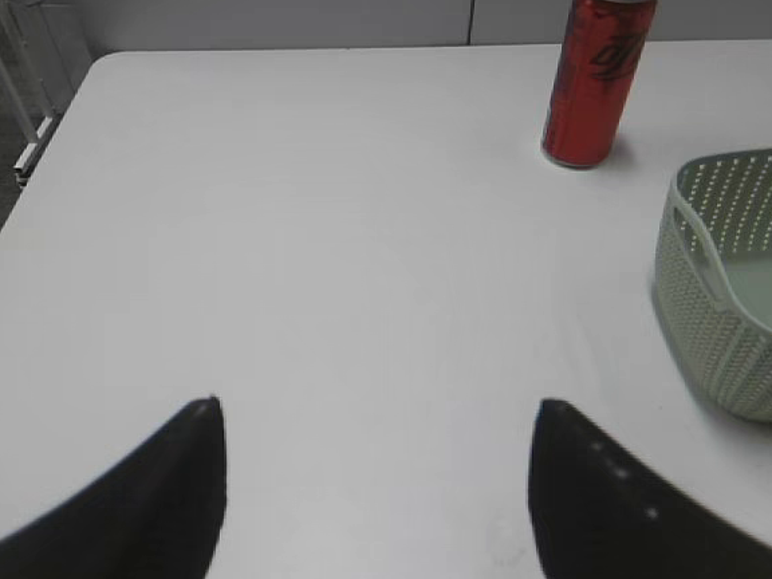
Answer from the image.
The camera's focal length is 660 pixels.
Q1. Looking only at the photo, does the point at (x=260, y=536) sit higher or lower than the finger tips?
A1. lower

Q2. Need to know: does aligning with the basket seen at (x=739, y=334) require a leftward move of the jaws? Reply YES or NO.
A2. NO

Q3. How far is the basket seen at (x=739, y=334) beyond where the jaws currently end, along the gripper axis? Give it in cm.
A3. 21.6 centimetres

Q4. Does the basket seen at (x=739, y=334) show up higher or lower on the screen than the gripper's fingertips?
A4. higher

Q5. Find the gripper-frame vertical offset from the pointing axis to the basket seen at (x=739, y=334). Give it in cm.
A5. 8.0 centimetres down

